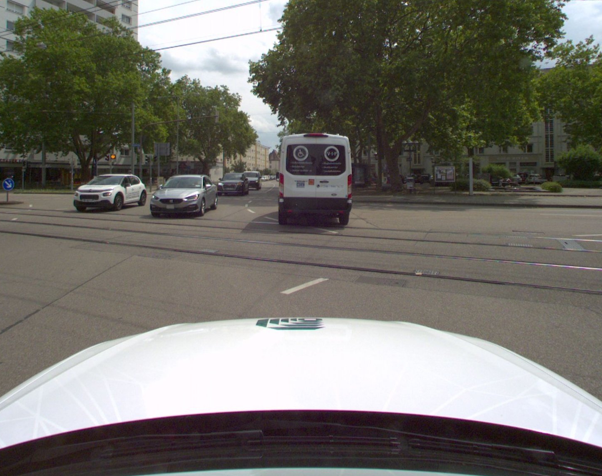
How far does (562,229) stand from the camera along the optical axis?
10.7 meters

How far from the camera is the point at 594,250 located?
25.7ft

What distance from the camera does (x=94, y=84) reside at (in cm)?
3952

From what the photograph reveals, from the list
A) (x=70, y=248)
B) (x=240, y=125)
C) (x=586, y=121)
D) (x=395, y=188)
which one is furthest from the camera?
(x=240, y=125)

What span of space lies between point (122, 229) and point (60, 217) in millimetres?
5038

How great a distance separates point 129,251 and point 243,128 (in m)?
60.7

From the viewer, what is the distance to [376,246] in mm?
8094

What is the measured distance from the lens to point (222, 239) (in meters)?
9.24

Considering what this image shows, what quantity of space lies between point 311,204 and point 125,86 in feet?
130

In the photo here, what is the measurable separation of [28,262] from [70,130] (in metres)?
41.3

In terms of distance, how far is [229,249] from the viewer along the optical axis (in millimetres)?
7891

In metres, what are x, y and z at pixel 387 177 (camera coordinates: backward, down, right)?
(-35.56, -5.32, 7.48)

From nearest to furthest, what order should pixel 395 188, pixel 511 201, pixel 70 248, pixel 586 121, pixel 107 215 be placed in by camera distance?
pixel 70 248
pixel 107 215
pixel 511 201
pixel 395 188
pixel 586 121

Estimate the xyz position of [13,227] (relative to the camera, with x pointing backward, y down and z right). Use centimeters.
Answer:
(-1114, -30, -808)

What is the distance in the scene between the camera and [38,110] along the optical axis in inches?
1611

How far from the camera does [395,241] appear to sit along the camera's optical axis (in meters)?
8.86

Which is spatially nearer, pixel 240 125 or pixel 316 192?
pixel 316 192

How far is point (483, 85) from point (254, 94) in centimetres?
1557

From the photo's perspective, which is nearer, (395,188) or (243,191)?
(243,191)

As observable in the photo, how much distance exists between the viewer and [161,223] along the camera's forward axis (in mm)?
12143

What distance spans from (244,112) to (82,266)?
63938 millimetres

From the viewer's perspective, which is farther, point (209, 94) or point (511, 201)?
point (209, 94)

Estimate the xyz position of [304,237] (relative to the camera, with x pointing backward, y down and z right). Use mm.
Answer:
(-9514, -48, 48)
